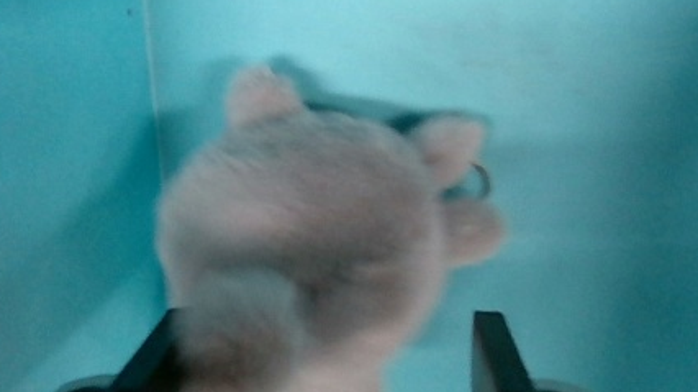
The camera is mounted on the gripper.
* **Tool tip up/down in camera frame to the soft pinkish-grey plush animal:** up
* **the soft pinkish-grey plush animal left/right from fingers (cm; count left as positive):** +0.6
